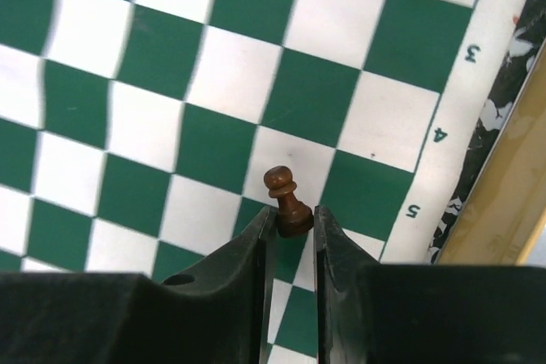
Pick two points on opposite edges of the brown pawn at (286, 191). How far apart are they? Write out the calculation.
True span: about 2.9 cm
Endpoints: (279, 166), (298, 235)
Span in the image = sqrt((298 - 279)^2 + (235 - 166)^2) = 72 px
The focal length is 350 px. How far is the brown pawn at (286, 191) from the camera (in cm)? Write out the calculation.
Depth = focal length * true span / span in the image = 350 * 2.9 / 72 = 14.1 cm
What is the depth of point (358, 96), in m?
0.16
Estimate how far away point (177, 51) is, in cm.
16.3
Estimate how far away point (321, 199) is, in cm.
16.8
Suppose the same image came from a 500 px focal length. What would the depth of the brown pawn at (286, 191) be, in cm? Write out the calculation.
Depth = focal length * true span / span in the image = 500 * 2.9 / 72 = 20.1 cm
